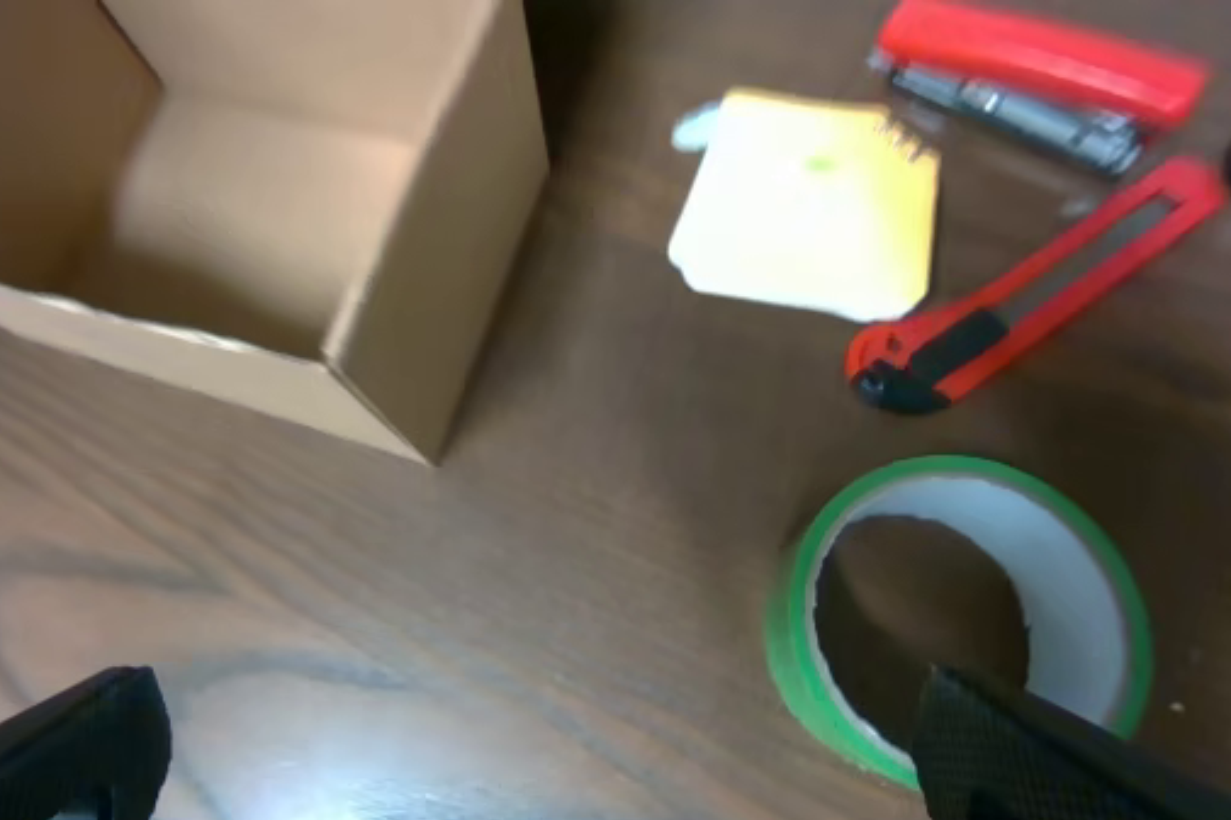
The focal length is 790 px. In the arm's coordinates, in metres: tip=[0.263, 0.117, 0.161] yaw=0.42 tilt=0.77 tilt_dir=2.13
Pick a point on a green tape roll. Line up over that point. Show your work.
Green tape roll: at (998, 507)
Going straight down, the gripper lands at: (605, 714)
Error right in the picture ≈ 0.117 m
Error up in the picture ≈ 0.058 m
Picture right, in the arm's axes = (cos(yaw), sin(yaw)) = (cos(0.42), sin(0.42)) = (0.913, 0.408)
Picture up, in the arm's axes = (-sin(yaw), cos(yaw)) = (-0.408, 0.913)
Move = error right × picture right + error up × picture up = 0.117 × (0.913, 0.408) + 0.058 × (-0.408, 0.913) = (0.083, 0.101) m
New position = tip + move = (0.263, 0.117) + (0.083, 0.101) = (0.346, 0.218) m
Distance to move = √(0.083² + 0.101²) = 0.131 m
Already lined up (within 0.02 m)? 0.131 ≥ 0.02, so no
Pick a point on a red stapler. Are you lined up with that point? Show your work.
Red stapler: at (1069, 86)
Going straight down, the gripper lands at: (605, 714)
Error right in the picture ≈ 0.166 m
Error up in the picture ≈ 0.208 m
Picture right, in the arm's axes = (cos(yaw), sin(yaw)) = (cos(0.42), sin(0.42)) = (0.913, 0.408)
Picture up, in the arm's axes = (-sin(yaw), cos(yaw)) = (-0.408, 0.913)
Move = error right × picture right + error up × picture up = 0.166 × (0.913, 0.408) + 0.208 × (-0.408, 0.913) = (0.067, 0.258) m
New position = tip + move = (0.263, 0.117) + (0.067, 0.258) = (0.330, 0.375) m
Distance to move = √(0.067² + 0.258²) = 0.267 m
Lined up (within 0.02 m)? 0.267 ≥ 0.02, so no
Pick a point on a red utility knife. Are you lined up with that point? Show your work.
Red utility knife: at (923, 356)
Going straight down, the gripper lands at: (605, 714)
Error right in the picture ≈ 0.111 m
Error up in the picture ≈ 0.116 m
Picture right, in the arm's axes = (cos(yaw), sin(yaw)) = (cos(0.42), sin(0.42)) = (0.913, 0.408)
Picture up, in the arm's axes = (-sin(yaw), cos(yaw)) = (-0.408, 0.913)
Move = error right × picture right + error up × picture up = 0.111 × (0.913, 0.408) + 0.116 × (-0.408, 0.913) = (0.054, 0.151) m
New position = tip + move = (0.263, 0.117) + (0.054, 0.151) = (0.317, 0.268) m
Distance to move = √(0.054² + 0.151²) = 0.160 m
Lined up (within 0.02 m)? 0.160 ≥ 0.02, so no
